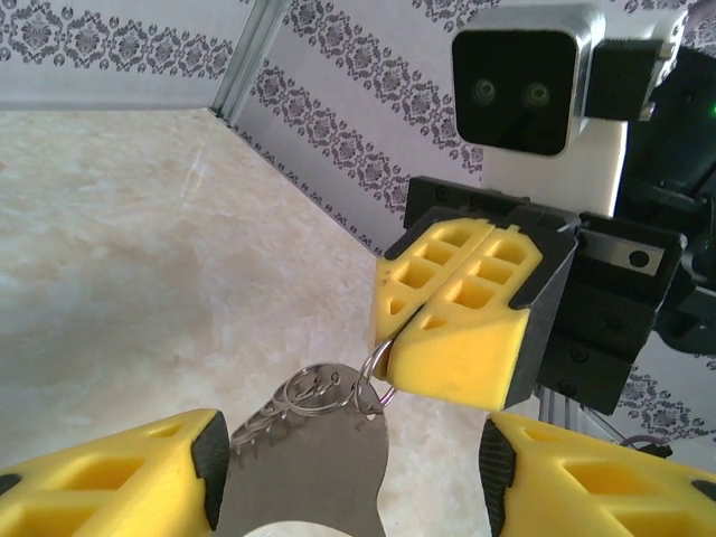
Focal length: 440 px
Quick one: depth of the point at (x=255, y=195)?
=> roughly 62.8 cm
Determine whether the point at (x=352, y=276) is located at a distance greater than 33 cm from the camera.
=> yes
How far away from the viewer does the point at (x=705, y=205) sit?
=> roughly 21.0 cm
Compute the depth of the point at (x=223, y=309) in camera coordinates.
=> roughly 43.7 cm
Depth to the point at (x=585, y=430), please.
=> roughly 65.6 cm
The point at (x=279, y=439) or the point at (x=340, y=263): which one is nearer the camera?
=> the point at (x=279, y=439)
